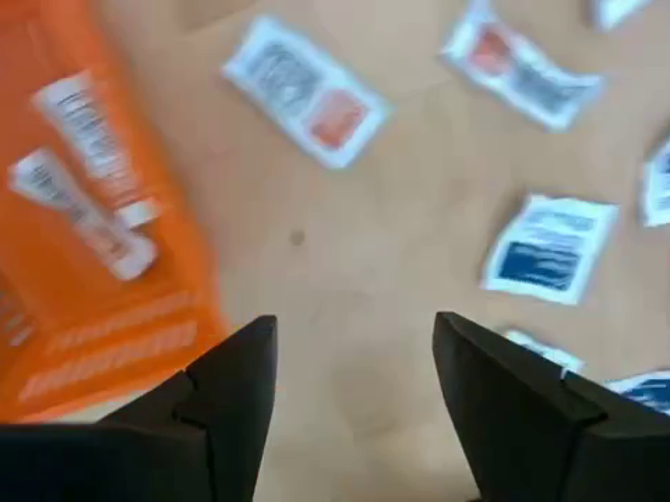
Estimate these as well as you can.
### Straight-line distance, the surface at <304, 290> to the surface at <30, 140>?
13 cm

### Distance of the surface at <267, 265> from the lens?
20 cm

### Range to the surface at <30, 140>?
17 cm

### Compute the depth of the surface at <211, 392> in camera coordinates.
7 cm

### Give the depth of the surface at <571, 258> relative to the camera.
22 cm

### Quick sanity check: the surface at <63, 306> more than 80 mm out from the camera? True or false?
true

